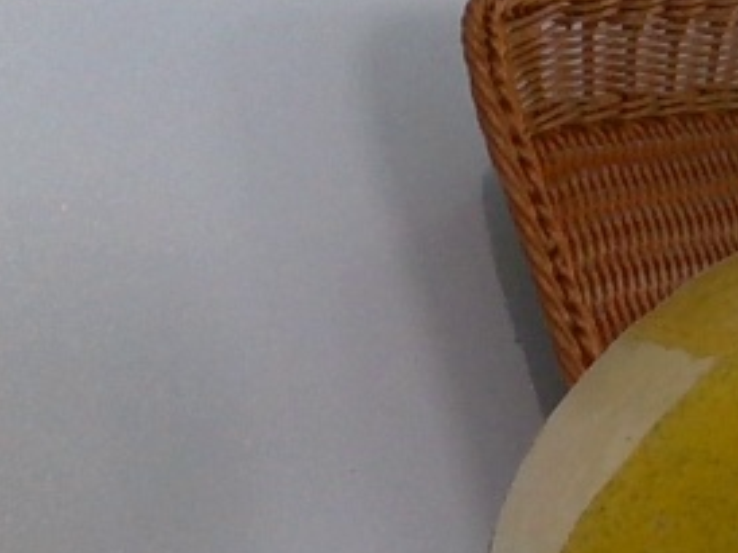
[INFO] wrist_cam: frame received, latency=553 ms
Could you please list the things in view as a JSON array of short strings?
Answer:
["brown wicker basket", "yellow rounded object with a pale edge", "light grey surface"]
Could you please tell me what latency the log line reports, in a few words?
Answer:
553 ms
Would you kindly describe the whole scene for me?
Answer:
A brown woven basket sits at the upper right on a plain, light grey surface, with a soft shadow beside it. In the lower right corner, a rounded yellow object with a pale edge partly covers the view of the basket. The left side of the surface is empty.
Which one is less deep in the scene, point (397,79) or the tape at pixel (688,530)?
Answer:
The tape at pixel (688,530).
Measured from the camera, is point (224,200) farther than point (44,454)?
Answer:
Yes.
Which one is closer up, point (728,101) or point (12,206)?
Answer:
Point (12,206).
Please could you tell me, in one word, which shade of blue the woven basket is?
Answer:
Brown
